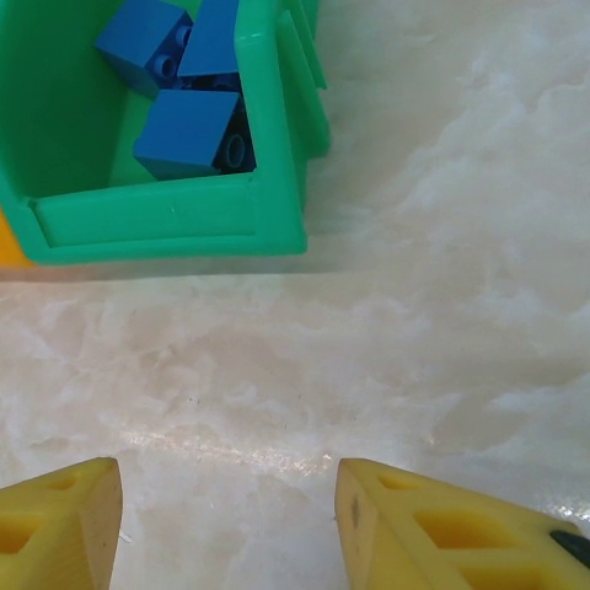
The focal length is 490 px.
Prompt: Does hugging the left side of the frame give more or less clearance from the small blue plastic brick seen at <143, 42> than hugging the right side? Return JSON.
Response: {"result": "less"}

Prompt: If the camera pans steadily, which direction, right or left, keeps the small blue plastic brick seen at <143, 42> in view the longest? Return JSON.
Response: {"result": "left"}

